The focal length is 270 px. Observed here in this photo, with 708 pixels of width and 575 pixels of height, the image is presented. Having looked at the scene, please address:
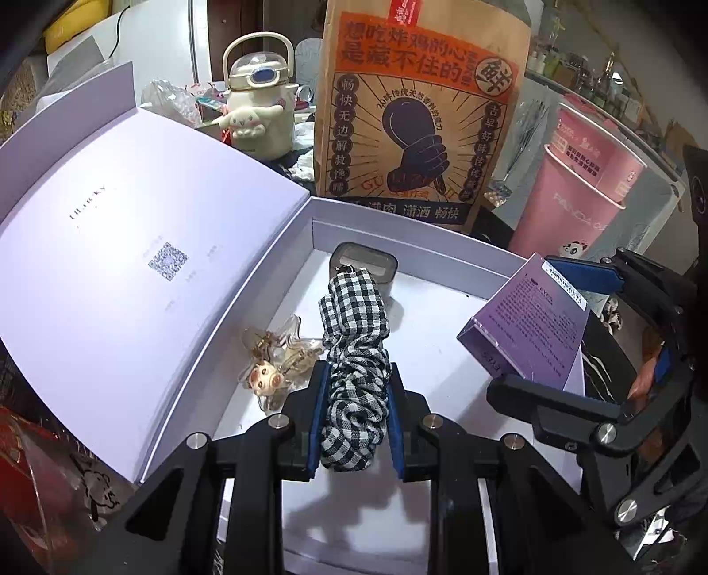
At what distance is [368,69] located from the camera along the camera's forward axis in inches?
5.07

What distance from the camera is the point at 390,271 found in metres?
0.174

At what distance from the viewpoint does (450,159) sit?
0.188 meters

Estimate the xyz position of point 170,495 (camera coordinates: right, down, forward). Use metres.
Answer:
(-0.048, 0.051, 0.045)

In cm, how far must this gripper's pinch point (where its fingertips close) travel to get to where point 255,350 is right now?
6.2

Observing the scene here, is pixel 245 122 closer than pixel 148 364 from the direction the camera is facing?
No

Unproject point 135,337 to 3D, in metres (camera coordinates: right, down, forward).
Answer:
(-0.109, 0.019, 0.103)

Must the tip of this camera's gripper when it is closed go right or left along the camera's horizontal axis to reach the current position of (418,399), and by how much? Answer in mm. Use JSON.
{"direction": "right", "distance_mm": 24}

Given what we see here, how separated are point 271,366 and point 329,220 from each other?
0.403ft

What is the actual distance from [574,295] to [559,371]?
2.40 inches

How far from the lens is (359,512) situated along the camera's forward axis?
0.124 metres

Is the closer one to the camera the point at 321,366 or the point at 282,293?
the point at 321,366

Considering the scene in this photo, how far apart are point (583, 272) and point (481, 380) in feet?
0.346

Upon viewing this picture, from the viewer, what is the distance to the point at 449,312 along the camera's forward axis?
0.690 feet

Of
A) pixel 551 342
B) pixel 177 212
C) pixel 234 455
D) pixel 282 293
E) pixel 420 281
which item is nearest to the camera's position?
pixel 234 455

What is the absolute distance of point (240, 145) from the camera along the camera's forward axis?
29.6 cm

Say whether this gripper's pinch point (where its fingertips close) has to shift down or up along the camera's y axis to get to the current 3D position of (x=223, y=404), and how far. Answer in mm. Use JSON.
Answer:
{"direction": "down", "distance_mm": 31}

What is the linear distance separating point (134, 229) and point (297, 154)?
29.9 centimetres

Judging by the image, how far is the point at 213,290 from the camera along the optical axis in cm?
13.3

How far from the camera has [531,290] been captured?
11.0cm

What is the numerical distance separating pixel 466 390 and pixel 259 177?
0.709ft

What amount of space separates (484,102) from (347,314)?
187 millimetres

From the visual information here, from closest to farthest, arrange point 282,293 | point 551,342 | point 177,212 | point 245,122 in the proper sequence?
1. point 551,342
2. point 177,212
3. point 282,293
4. point 245,122

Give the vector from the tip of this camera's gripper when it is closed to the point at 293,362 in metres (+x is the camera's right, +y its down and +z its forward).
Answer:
(-0.034, 0.001, 0.019)

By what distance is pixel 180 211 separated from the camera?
13.9cm

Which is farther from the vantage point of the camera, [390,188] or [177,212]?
[390,188]

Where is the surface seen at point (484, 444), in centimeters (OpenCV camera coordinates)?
(4.0, 4.4, 6.7)
